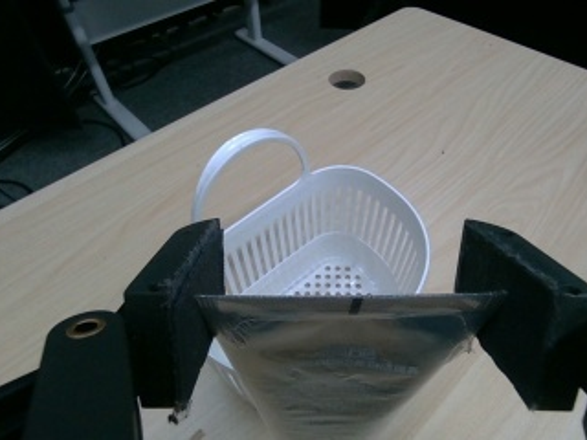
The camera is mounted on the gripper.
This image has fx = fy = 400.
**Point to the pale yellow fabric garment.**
not in this picture

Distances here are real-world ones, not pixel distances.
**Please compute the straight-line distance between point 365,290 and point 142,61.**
1911 millimetres

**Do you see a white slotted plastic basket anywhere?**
yes

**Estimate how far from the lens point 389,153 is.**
441 millimetres

